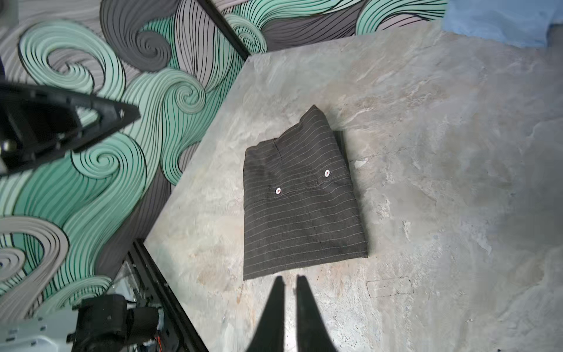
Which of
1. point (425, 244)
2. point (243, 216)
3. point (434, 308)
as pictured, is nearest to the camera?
point (434, 308)

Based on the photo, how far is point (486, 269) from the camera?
8.68 inches

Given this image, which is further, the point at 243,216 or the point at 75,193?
the point at 75,193

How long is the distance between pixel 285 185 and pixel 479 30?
407mm

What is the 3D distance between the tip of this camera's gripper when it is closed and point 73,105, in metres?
0.207

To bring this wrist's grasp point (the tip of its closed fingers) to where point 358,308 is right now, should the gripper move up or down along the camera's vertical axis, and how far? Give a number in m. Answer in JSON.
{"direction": "down", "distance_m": 0.121}

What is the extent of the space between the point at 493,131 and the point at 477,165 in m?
0.051

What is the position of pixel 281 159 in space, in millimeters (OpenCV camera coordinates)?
(-13, -27, 415)

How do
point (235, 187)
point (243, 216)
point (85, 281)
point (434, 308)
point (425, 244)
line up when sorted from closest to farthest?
point (434, 308) → point (425, 244) → point (243, 216) → point (235, 187) → point (85, 281)

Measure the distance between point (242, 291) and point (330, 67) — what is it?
508 mm

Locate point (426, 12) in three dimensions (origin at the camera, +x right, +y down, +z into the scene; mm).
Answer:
(279, -306, 399)

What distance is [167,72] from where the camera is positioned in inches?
24.57

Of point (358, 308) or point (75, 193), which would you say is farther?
point (75, 193)

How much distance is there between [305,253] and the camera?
1.063ft

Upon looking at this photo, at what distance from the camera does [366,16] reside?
465mm

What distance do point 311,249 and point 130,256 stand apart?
0.635m

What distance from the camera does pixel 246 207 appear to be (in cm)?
42.1

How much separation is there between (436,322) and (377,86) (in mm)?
365

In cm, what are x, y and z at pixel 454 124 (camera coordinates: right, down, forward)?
(24.9, -6.9, 29.6)

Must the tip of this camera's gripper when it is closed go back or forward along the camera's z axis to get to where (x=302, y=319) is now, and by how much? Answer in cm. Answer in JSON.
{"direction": "back", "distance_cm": 2.7}

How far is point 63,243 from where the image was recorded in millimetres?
539

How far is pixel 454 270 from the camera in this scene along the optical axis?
0.767 feet

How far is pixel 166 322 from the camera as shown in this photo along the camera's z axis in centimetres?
42.8

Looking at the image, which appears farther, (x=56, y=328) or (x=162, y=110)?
(x=162, y=110)

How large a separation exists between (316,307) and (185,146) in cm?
75.7

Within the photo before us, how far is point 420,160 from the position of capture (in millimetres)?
301

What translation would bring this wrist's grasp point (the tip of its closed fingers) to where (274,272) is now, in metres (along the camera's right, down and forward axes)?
(-0.023, 0.113, 0.251)
